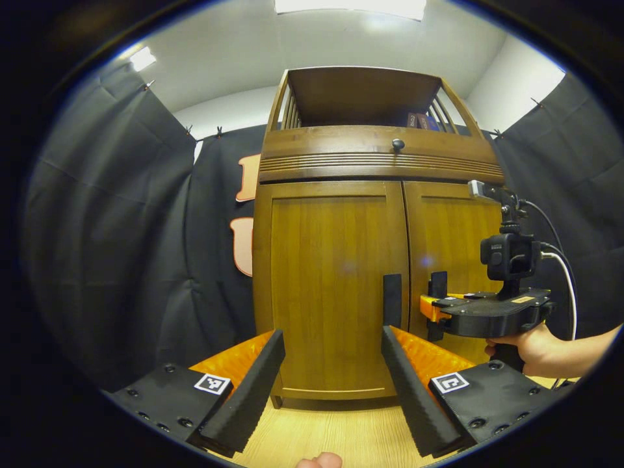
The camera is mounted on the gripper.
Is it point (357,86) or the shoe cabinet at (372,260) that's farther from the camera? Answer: point (357,86)
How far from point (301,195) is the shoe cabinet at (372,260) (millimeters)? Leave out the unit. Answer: 192
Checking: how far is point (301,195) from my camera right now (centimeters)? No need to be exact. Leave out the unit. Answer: 40
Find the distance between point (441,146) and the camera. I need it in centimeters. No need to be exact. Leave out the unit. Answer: 38
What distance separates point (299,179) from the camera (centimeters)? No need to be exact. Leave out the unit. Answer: 41
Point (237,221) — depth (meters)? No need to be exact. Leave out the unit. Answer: 1.07
